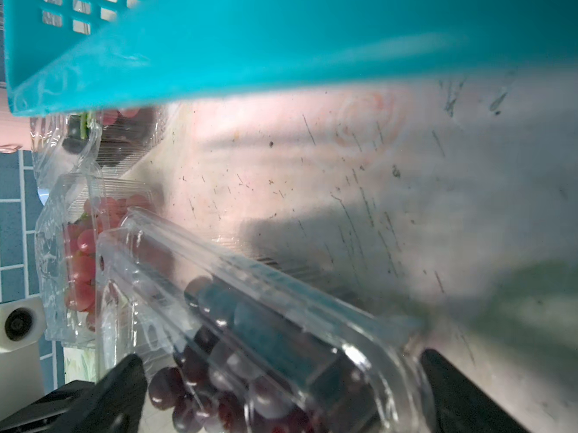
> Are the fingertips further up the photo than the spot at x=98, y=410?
Yes.
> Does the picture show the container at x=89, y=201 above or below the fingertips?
Above.
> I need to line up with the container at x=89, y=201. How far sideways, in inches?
Left 5.6 inches.
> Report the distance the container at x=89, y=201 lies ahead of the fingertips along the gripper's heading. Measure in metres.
About 0.137 metres.
